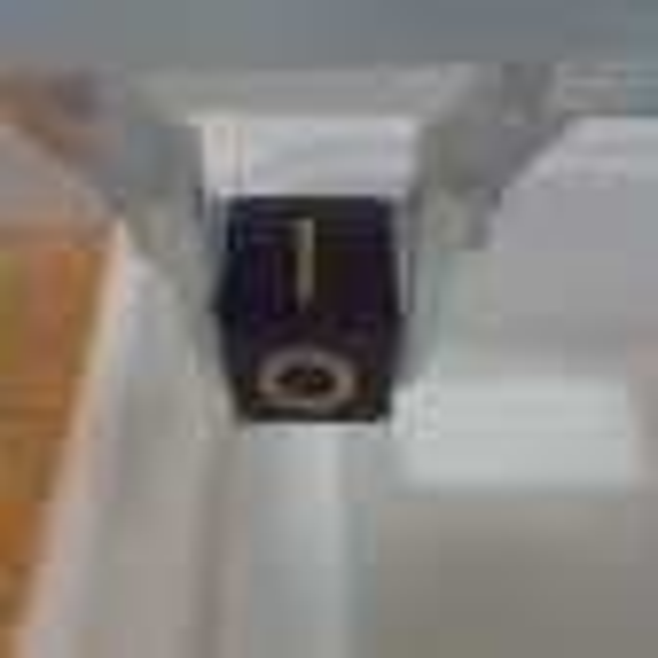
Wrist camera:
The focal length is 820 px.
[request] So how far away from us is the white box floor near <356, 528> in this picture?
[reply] Estimated at 11.6 inches.
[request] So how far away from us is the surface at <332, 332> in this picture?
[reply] Estimated at 7.0 inches.
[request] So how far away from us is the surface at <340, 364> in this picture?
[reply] Estimated at 7.4 inches.
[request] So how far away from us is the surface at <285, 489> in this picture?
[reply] Estimated at 12.0 inches.
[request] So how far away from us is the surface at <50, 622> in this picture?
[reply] Estimated at 6.8 inches.
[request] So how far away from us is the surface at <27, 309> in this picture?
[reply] Estimated at 14.2 inches.
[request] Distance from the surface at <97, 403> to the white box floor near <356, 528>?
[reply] Looks like 4.7 inches.
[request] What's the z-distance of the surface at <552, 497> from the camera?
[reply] Around 12.2 inches.
